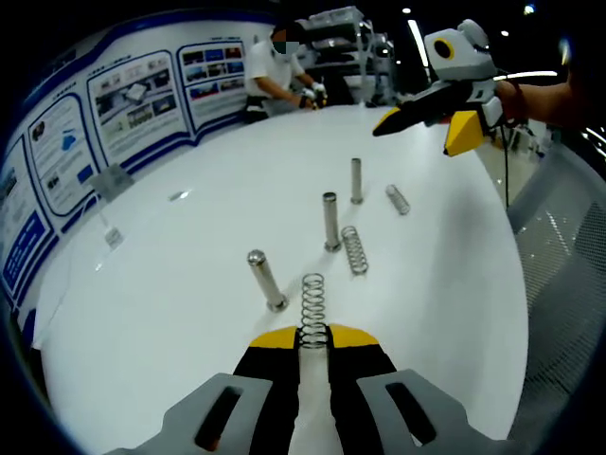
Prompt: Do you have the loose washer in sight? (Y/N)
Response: N

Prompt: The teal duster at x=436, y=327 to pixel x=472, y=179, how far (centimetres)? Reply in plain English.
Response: I can't spot any teal duster.

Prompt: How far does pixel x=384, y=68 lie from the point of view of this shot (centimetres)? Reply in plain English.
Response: About 234.0 cm from the camera.

